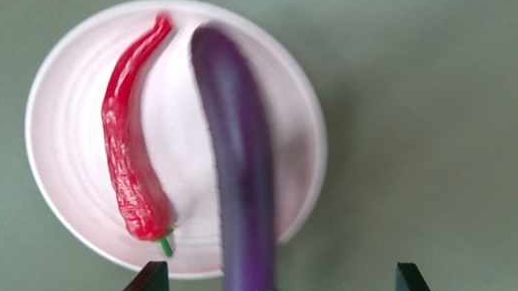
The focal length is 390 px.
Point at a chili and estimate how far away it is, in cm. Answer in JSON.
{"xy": [127, 142], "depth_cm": 25.9}
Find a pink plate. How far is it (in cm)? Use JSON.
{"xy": [62, 93], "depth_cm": 26.1}
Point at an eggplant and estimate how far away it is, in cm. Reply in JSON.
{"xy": [238, 172], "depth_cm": 23.9}
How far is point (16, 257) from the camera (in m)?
0.305
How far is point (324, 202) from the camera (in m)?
0.301
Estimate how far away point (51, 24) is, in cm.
25.8
